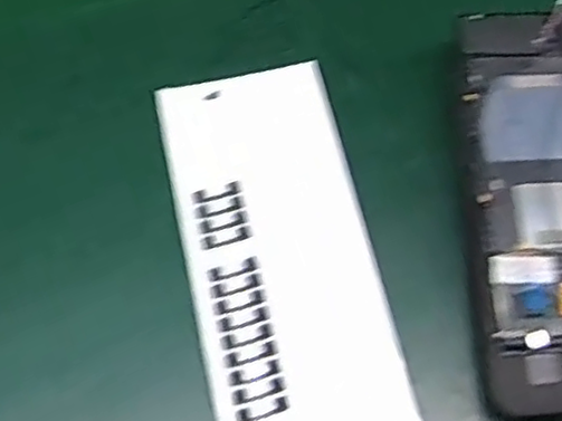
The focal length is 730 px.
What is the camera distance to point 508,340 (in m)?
0.264

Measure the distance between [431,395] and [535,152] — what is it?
0.345 ft

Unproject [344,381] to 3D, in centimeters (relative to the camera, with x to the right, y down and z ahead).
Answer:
(2.6, 6.5, 29.1)

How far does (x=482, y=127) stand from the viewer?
11.68 inches

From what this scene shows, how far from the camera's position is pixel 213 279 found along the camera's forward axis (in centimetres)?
31.0

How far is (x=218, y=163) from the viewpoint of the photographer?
32.9 centimetres

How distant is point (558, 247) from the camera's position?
0.276 meters

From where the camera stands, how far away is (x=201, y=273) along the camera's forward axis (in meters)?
0.312

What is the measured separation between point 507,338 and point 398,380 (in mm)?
47

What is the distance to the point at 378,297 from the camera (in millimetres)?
300

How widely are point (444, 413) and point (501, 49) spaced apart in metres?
0.154

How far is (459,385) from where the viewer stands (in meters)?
0.285

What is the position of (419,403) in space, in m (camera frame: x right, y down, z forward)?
(0.054, 0.073, 0.284)

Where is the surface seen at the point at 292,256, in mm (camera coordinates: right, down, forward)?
(6, 18, 311)

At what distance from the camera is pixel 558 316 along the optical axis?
0.869 ft

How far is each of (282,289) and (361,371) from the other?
0.045 metres

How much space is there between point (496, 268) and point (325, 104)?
111 millimetres
